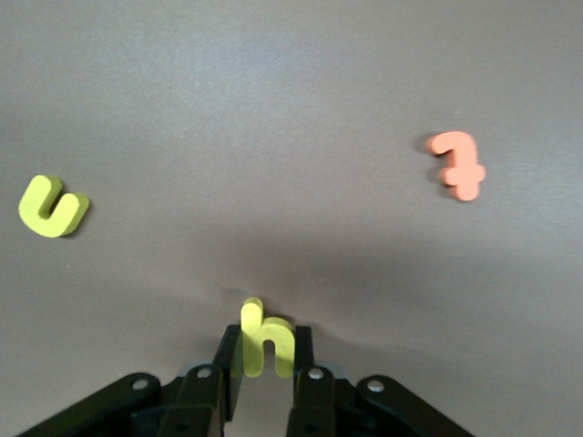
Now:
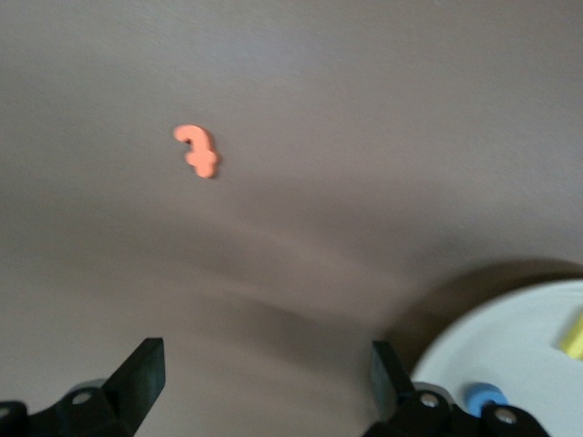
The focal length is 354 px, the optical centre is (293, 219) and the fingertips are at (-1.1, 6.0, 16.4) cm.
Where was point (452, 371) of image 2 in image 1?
out of view
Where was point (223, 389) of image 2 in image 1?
out of view
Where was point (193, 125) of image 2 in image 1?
[457, 130]
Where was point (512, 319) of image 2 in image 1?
out of view
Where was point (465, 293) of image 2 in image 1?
out of view
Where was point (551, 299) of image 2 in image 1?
out of view
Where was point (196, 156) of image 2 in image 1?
[459, 173]
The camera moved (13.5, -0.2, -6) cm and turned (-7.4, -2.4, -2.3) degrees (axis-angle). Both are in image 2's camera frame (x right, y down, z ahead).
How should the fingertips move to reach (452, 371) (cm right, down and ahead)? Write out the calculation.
Same point in image 1: out of view, so can't triangulate
Depth ~ 22.6 cm
Right of the camera = (x - centre x) * depth / focal length = (452 - 293) * 22.6 / 354 = 10.2 cm
Down from the camera = (y - centre y) * depth / focal length = (371 - 219) * 22.6 / 354 = 9.7 cm
Offset = (right, down, depth) - fingertips = (10.2, 9.7, 22.6) - (-1.1, 6.0, 16.4) = (11.3, 3.7, 6.2) cm
Would closing now pinch that exact spot? no
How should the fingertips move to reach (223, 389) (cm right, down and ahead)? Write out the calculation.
Same point in image 1: out of view, so can't triangulate
Depth ~ 25.1 cm
Right of the camera = (x - centre x) * depth / focal length = (223 - 293) * 25.1 / 354 = -5.0 cm
Down from the camera = (y - centre y) * depth / focal length = (389 - 219) * 25.1 / 354 = 12.1 cm
Offset = (right, down, depth) - fingertips = (-5.0, 12.1, 25.1) - (-1.1, 6.0, 16.4) = (-3.9, 6.1, 8.7) cm
Would closing now pinch that exact spot? no
